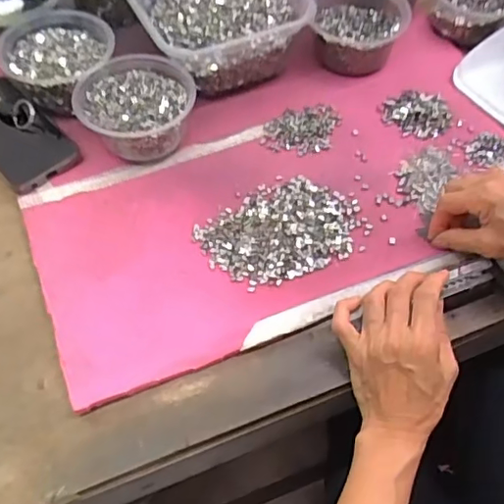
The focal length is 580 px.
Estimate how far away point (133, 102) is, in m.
0.563
